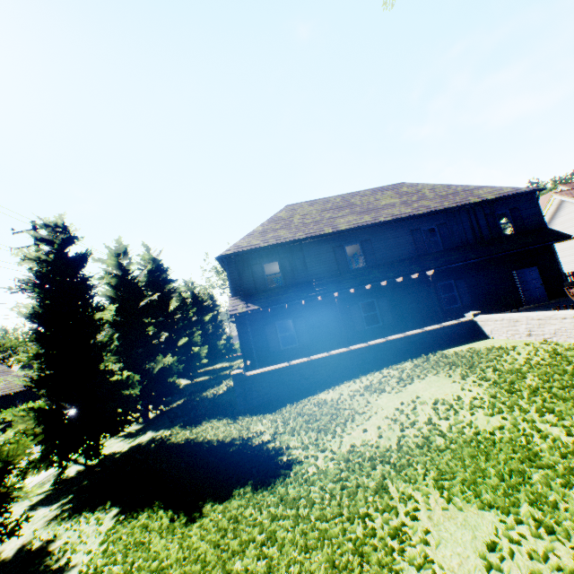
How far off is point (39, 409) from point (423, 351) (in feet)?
48.1

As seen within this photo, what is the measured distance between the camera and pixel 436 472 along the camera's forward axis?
4.18 meters

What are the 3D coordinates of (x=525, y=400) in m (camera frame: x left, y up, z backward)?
(-4.58, -2.18, -5.52)

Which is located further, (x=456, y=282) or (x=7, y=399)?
(x=7, y=399)

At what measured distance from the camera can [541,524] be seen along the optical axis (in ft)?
9.66

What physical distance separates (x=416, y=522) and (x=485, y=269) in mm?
18100

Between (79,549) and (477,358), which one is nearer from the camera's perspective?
(79,549)

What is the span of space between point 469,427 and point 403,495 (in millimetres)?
2004

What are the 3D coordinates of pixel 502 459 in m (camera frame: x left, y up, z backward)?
(-3.01, -2.41, -4.00)

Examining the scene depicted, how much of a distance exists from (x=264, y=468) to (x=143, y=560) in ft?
8.22

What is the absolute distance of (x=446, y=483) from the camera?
3.91 meters

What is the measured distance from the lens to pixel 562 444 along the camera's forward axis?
3.93 meters

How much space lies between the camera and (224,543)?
431cm

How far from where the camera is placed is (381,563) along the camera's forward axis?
3053mm

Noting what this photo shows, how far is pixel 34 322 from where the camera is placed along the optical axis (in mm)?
11430

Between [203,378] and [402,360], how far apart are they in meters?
18.1

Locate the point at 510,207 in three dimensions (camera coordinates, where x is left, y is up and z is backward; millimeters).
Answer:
(-14278, 5065, -18312)

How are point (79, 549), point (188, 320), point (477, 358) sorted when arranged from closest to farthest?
point (79, 549)
point (477, 358)
point (188, 320)

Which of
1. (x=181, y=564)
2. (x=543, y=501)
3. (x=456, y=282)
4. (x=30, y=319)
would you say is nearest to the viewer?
(x=543, y=501)

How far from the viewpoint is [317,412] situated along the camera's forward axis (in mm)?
8523

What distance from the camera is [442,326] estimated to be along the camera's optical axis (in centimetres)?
1170

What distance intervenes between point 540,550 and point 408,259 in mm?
15814

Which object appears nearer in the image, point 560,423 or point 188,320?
point 560,423
